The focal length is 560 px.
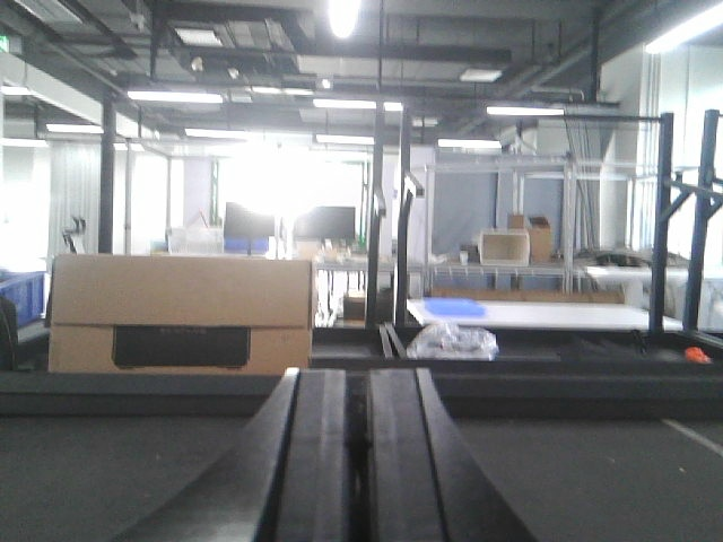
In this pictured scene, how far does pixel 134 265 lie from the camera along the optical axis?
107.6 centimetres

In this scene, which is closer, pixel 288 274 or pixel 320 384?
pixel 320 384

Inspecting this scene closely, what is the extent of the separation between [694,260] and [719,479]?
1.644 metres

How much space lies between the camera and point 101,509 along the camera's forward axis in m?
0.714

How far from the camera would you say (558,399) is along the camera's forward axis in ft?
3.518

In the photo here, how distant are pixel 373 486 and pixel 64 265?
3.713ft

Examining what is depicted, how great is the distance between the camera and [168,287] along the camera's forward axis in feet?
3.544

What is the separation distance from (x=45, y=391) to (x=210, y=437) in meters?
0.350

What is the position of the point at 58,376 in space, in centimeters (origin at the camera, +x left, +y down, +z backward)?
(53.8, 24.2, -104.0)

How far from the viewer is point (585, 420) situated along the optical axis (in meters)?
1.061

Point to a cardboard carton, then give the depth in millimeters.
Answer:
[181,328], 1090 millimeters

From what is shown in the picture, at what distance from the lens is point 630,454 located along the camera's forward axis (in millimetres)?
908

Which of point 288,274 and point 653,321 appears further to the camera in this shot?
point 653,321

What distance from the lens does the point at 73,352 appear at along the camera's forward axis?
3.530ft

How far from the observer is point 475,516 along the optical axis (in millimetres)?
73

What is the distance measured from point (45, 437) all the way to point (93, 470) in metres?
0.179

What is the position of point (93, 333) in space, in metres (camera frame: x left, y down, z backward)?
(0.492, 0.169, -1.079)

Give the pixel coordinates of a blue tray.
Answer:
(463, 308)

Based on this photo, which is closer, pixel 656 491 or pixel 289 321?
pixel 656 491
